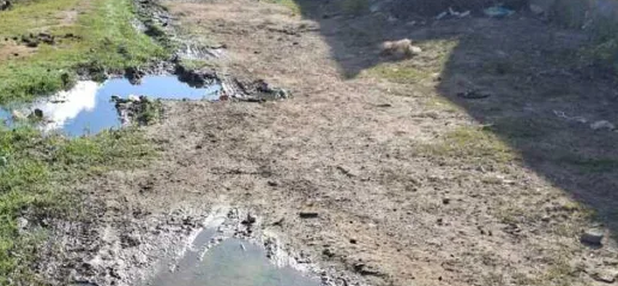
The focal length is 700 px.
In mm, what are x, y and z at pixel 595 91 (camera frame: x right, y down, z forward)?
(2341, -420, 6304)

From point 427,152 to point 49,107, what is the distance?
2.95 meters

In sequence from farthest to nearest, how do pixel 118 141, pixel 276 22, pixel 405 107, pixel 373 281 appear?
pixel 276 22, pixel 405 107, pixel 118 141, pixel 373 281

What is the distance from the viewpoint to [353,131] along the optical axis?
17.6 ft

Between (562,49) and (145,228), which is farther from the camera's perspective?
(562,49)

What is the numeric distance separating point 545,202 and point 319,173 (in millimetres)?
1291

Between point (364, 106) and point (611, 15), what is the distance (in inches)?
117

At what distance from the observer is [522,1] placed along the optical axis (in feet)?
30.3

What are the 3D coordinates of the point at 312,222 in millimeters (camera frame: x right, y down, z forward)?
(13, 430, 3822)

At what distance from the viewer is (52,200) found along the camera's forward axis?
372 cm

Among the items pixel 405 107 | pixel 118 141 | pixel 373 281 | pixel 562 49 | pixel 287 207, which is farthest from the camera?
pixel 562 49

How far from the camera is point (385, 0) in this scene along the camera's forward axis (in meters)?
10.4

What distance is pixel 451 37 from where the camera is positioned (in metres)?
8.17

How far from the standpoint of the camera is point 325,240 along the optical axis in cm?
363

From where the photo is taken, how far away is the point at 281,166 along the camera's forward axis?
15.1 feet

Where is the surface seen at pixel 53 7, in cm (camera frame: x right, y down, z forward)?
(-357, -190, 947)

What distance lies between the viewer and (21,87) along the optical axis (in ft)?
18.4

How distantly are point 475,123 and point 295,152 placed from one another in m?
1.51

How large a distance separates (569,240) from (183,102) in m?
3.21

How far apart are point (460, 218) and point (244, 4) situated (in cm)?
783

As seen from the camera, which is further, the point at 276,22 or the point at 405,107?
the point at 276,22

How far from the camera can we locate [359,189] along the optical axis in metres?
4.30

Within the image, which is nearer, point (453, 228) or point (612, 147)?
point (453, 228)
